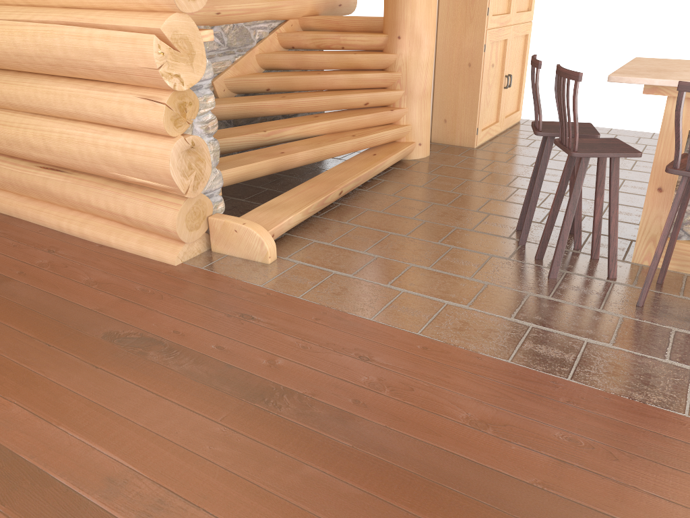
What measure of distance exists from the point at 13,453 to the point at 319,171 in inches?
168

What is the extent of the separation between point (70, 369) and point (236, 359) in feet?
2.74

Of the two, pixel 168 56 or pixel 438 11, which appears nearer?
pixel 168 56

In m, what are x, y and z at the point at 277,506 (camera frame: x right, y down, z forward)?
(-0.25, 0.93, 2.25)

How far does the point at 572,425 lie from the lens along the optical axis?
2648 millimetres

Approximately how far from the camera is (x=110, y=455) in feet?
8.16

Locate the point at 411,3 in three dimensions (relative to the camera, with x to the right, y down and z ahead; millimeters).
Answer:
(670, -2575, 6033)

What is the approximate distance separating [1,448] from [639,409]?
2.82 metres

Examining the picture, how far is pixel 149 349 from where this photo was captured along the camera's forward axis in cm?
321

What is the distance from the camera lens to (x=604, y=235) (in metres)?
4.65

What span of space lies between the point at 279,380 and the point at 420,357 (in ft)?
2.44

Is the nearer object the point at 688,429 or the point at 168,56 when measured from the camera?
the point at 688,429

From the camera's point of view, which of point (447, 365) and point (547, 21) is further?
point (547, 21)

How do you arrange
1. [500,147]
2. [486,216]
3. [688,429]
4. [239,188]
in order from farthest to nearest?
[500,147] → [239,188] → [486,216] → [688,429]

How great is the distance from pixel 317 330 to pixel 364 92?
140 inches

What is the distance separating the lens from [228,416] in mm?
2712

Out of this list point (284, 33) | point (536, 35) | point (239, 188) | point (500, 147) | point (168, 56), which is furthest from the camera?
point (536, 35)

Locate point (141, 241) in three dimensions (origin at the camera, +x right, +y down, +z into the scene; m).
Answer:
(-1.47, -0.13, 4.32)

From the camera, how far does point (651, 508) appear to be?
2231 mm

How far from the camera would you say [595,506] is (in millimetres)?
2241

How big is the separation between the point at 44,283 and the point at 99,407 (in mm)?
1513

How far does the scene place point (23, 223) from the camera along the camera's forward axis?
491 centimetres

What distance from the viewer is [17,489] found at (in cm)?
232
